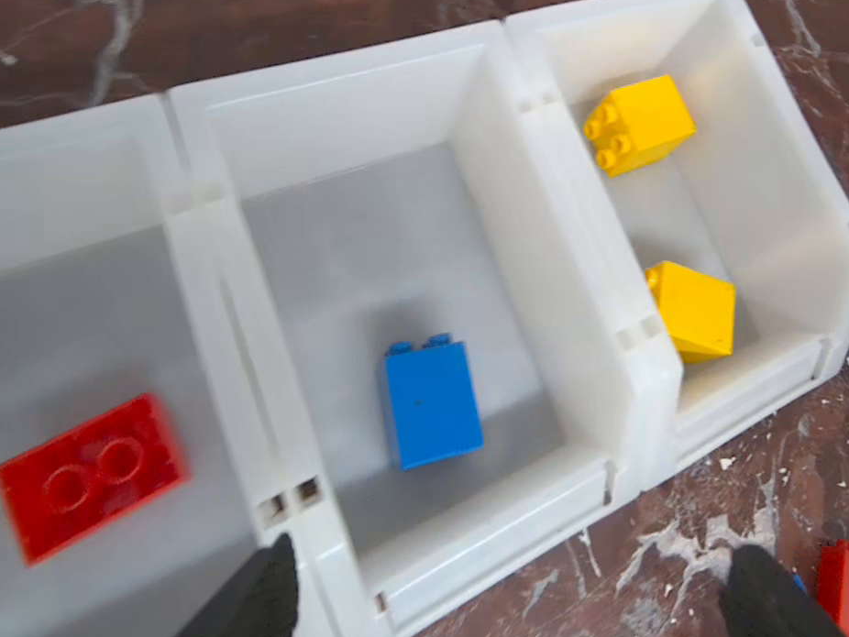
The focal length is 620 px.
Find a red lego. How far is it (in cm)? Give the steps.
Pixel: (90, 477)
Endpoints: (67, 431), (111, 520)
Size in pixels = sqrt((111 - 67)^2 + (520 - 431)^2) = 99 px
Real size: about 3.1 cm
Depth = focal length * real size / size in pixels = 620 * 3.1 / 99 = 19.4 cm
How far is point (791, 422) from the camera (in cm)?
31.6
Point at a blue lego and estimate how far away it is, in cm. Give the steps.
Pixel: (432, 406)
Endpoints: (387, 409), (474, 392)
Size in pixels = sqrt((474 - 387)^2 + (409 - 392)^2) = 89 px
Real size: about 3.3 cm
Depth = focal length * real size / size in pixels = 620 * 3.3 / 89 = 23.0 cm
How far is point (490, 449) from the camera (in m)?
0.264
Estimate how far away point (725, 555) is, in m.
0.284
